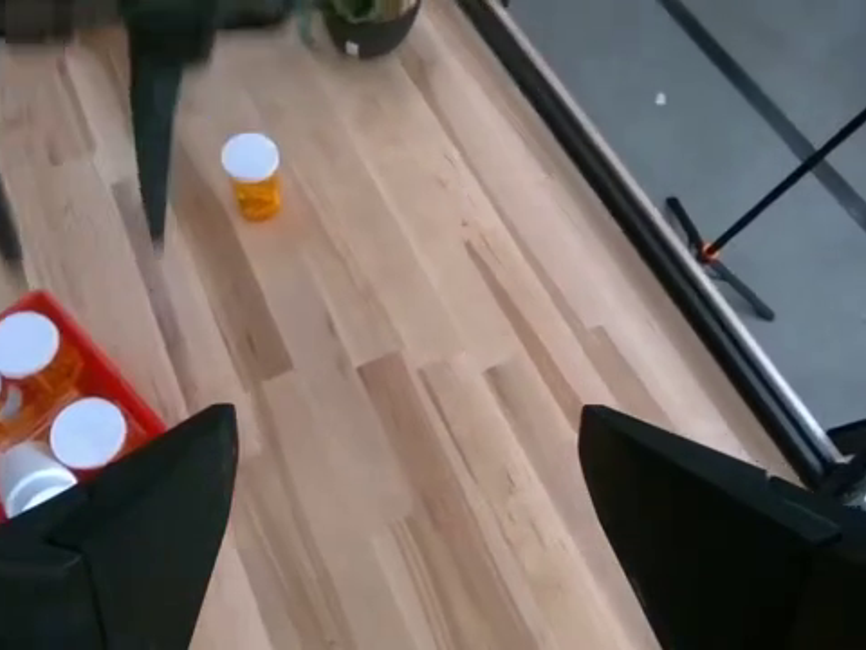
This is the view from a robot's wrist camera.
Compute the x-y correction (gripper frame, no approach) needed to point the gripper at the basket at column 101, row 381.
189 millimeters left / 121 millimeters down

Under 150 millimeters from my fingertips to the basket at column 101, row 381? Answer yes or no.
No

